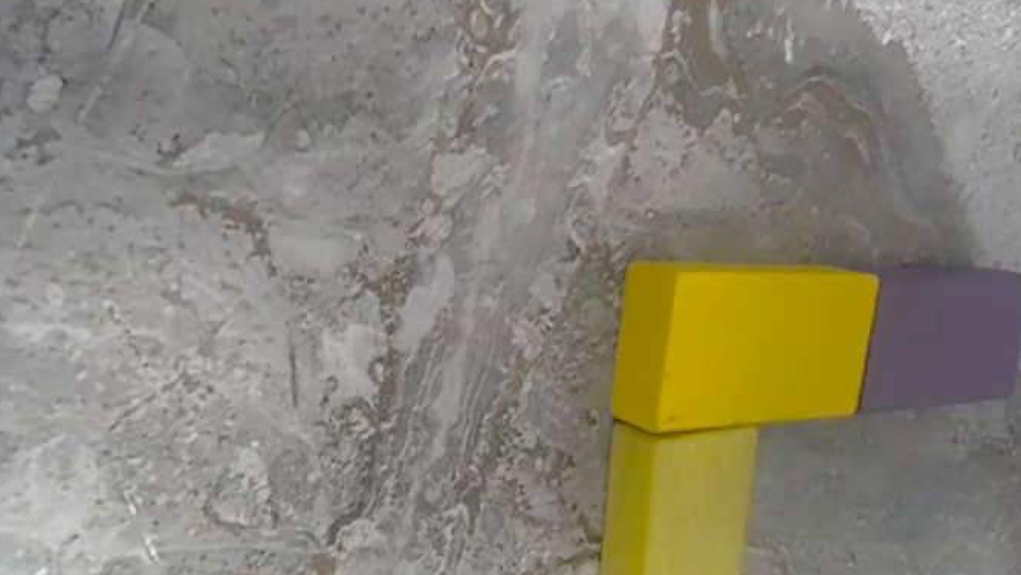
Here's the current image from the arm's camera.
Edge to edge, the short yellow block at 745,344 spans 3.0 centimetres.
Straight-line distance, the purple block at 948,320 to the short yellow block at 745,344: 6.6 centimetres.
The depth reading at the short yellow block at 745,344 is 20.4 centimetres.
